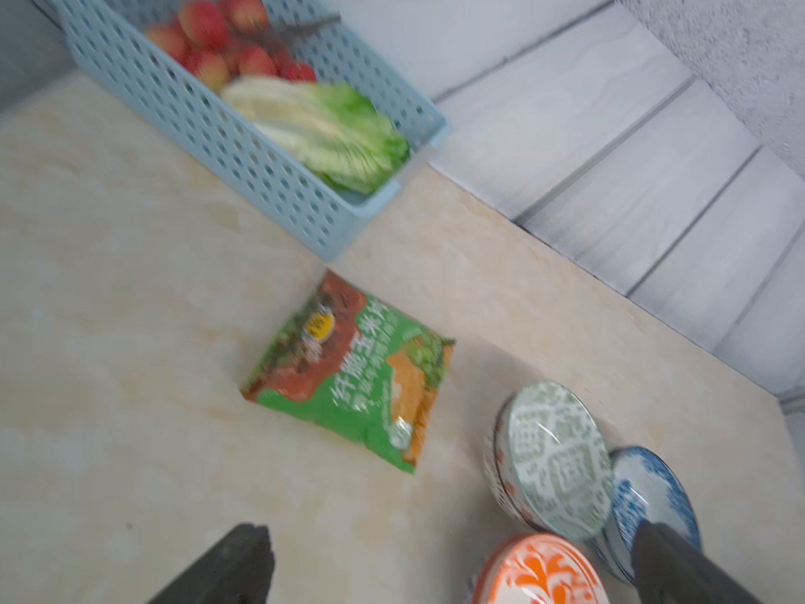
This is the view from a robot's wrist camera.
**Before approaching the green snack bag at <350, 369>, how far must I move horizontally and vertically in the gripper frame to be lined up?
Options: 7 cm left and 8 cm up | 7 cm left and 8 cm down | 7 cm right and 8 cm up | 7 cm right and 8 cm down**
7 cm left and 8 cm down

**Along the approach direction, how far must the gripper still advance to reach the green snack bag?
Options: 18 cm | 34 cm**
18 cm

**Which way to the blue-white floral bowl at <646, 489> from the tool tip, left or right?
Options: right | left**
right

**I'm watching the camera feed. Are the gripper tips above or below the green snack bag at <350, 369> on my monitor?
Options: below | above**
below

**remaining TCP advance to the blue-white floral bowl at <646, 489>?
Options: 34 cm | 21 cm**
21 cm

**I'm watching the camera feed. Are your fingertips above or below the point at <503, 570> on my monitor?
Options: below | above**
above

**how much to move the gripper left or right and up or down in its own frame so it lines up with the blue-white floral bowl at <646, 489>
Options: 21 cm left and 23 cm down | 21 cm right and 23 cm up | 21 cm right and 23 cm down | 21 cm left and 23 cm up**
21 cm right and 23 cm down

